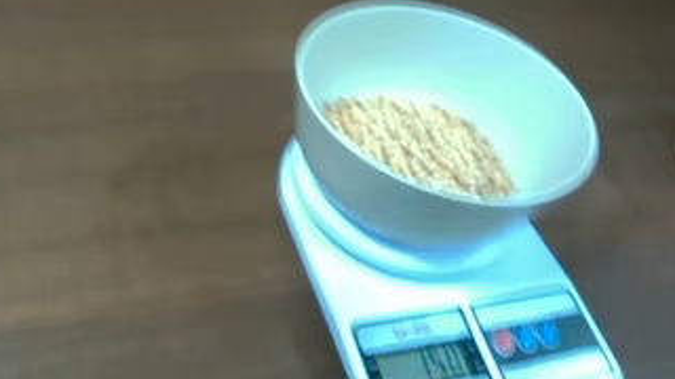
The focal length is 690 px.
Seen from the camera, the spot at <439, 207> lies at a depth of 34 centimeters.
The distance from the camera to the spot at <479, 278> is 41 centimeters.
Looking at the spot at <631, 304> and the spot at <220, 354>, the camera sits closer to the spot at <220, 354>.
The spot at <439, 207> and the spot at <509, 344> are 10 centimeters apart.
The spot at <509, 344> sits 39 centimeters from the camera.
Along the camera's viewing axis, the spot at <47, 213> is 39 centimeters out.
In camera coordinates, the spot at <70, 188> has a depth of 41 centimeters.
